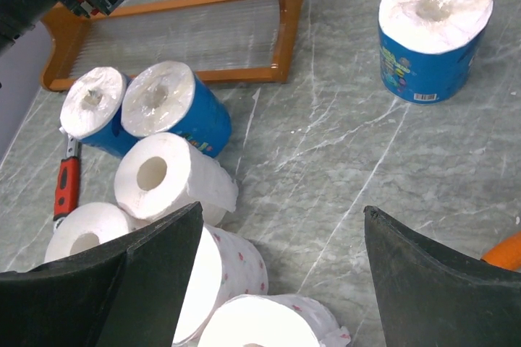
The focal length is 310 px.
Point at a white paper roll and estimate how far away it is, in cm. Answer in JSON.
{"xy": [168, 177], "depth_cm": 34.3}
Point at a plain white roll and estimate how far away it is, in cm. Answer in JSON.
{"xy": [277, 321], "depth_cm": 24.5}
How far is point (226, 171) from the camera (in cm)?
44.6
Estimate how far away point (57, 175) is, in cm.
54.4
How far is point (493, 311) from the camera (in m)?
0.052
